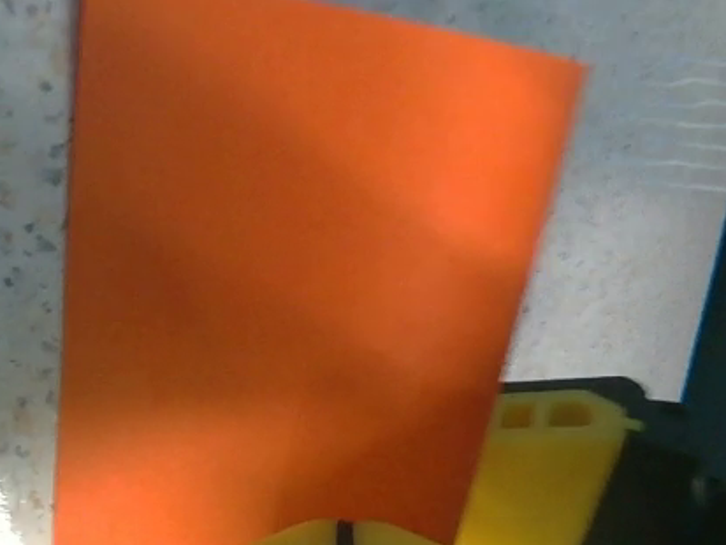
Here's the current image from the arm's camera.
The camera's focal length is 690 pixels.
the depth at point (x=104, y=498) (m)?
~0.102 m

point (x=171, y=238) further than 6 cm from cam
Yes

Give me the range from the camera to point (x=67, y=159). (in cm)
~9.1 cm

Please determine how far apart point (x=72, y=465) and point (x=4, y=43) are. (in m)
~0.059 m

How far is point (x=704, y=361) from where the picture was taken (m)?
~0.583 m

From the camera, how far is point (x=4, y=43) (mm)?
~81 mm

